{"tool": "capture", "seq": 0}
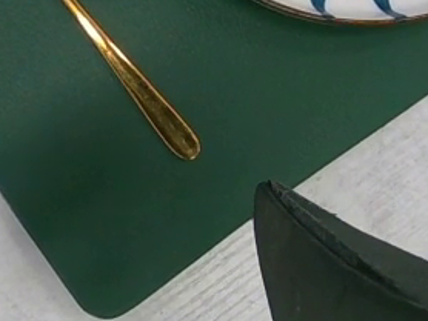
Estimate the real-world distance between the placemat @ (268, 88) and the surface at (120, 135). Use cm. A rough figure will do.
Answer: Approx. 6cm.
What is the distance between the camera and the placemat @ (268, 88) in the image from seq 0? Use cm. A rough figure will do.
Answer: Approx. 26cm.
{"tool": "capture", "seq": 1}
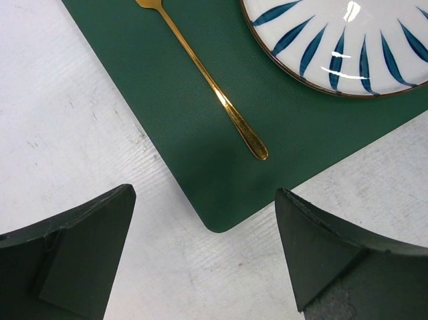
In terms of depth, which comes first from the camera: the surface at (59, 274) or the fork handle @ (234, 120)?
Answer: The surface at (59, 274).
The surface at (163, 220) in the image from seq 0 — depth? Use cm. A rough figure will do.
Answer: Approx. 25cm.
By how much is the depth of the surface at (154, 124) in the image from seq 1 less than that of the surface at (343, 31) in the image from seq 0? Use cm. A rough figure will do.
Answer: 4cm.
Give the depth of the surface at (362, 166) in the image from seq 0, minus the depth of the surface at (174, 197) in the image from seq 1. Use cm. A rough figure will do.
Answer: 4cm.
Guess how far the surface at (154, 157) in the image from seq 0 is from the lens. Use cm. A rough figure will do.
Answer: Approx. 25cm.
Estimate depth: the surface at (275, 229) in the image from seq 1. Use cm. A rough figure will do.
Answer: Approx. 23cm.
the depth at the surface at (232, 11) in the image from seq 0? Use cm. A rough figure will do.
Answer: Approx. 25cm.
